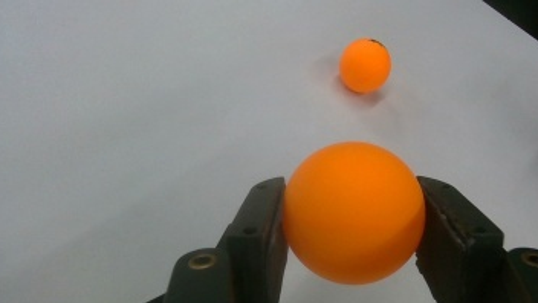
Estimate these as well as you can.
**Question:** How far away from the viewer does the orange ball near (366,63) sit?
A: 120 mm
B: 487 mm
C: 241 mm
**Answer:** C

**Question:** Would the orange ball near (366,63) make it through a 50 mm-wide passage?
A: No
B: Yes
**Answer:** B

